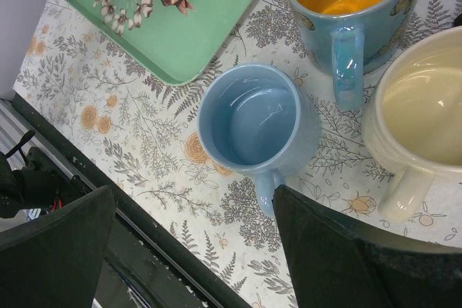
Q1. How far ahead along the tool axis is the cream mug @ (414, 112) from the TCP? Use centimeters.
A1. 10.1 cm

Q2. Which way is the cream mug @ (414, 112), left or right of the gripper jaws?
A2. right

